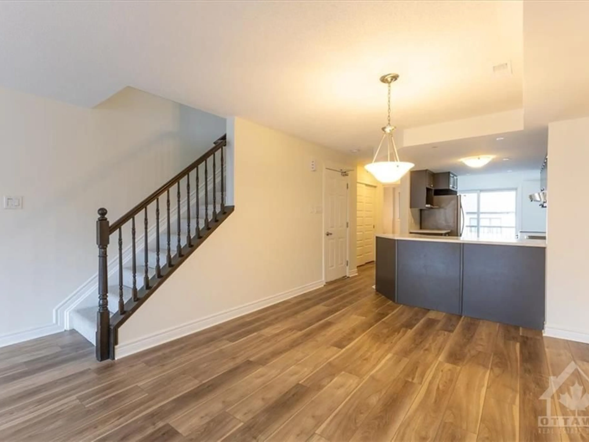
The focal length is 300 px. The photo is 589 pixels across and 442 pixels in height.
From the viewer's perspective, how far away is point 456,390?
2.09m

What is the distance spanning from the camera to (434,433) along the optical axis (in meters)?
1.67

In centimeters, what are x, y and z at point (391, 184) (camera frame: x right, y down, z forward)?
(264, -100, 835)

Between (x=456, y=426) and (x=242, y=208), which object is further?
(x=242, y=208)

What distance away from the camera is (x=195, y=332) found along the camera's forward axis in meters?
3.08

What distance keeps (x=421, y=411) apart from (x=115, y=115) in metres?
4.06

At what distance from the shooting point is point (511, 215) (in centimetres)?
759

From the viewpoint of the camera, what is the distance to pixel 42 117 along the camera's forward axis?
2.90m

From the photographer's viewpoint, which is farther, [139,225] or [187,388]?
[139,225]

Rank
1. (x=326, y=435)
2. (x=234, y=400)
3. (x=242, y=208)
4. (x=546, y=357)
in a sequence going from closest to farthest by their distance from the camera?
(x=326, y=435) < (x=234, y=400) < (x=546, y=357) < (x=242, y=208)

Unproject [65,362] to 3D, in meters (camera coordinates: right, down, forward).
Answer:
(-1.87, 1.15, 2.39)

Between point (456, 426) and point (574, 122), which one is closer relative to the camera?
point (456, 426)

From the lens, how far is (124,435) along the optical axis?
1.61 metres

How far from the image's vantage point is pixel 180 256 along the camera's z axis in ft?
9.80

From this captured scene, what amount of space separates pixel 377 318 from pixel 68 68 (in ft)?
12.5

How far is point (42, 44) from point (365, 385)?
322cm

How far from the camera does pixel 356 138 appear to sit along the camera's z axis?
4.49 meters

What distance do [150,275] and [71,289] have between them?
922 millimetres

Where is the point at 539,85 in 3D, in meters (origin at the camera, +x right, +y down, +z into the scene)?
(1.78, -0.99, 2.26)

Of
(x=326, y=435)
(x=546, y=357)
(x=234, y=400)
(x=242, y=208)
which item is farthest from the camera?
(x=242, y=208)

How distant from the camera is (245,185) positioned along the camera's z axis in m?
3.71

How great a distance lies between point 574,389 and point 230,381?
238 cm

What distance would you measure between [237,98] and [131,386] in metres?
2.60
